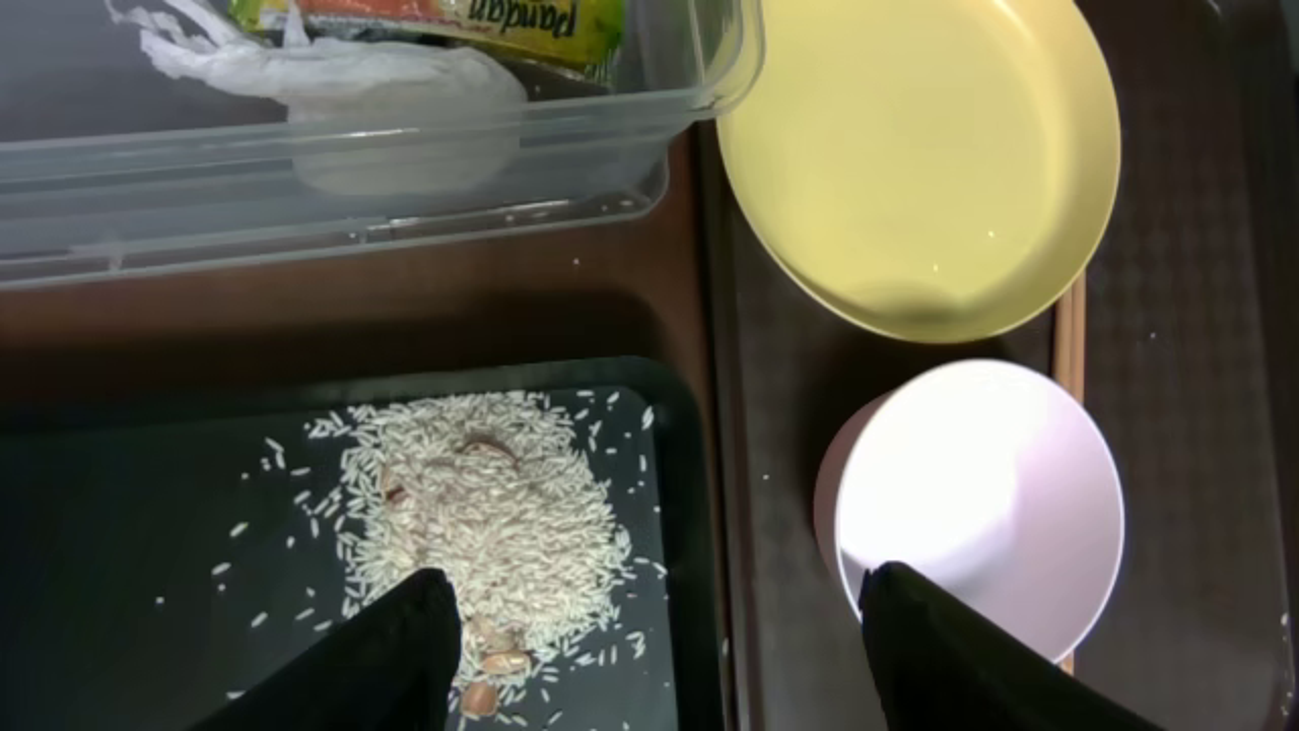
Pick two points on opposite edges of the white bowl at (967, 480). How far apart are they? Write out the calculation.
True size ≈ 12.0 cm
Opposite edges: (823, 464), (1124, 534)
Size in pixels = √((1124 − 823)² + (534 − 464)²) = 309 px
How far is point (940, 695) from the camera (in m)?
0.065
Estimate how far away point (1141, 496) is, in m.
0.307
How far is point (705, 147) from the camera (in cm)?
27.4
